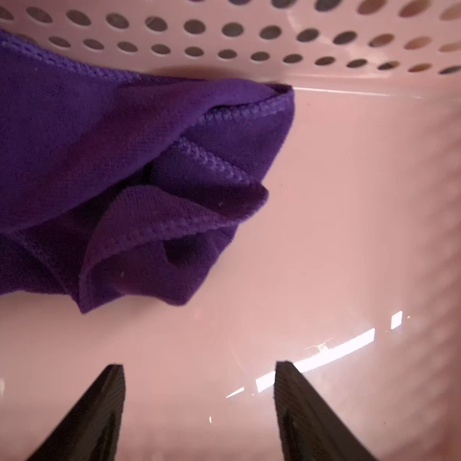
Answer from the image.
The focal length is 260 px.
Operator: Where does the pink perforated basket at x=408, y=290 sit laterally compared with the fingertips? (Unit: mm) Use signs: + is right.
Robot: 118
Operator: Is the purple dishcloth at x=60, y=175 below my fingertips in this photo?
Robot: no
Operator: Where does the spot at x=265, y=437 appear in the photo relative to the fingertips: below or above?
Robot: below
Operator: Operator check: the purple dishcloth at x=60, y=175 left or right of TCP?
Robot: left
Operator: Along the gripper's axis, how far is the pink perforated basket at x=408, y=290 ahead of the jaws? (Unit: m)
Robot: 0.053
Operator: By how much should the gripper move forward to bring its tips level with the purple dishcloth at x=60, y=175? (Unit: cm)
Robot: 3.1
